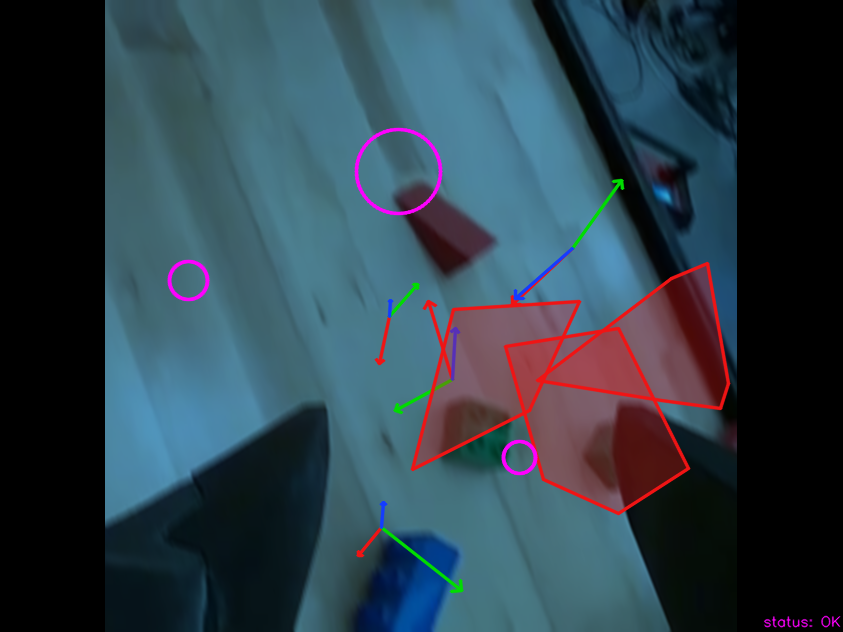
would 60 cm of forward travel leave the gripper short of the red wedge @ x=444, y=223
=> no
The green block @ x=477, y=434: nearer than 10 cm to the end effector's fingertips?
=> no
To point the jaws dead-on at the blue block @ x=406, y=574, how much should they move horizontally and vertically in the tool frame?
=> The move is 1.3 cm to the left and 13.8 cm down.
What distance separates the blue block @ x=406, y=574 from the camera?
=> About 26.3 cm.
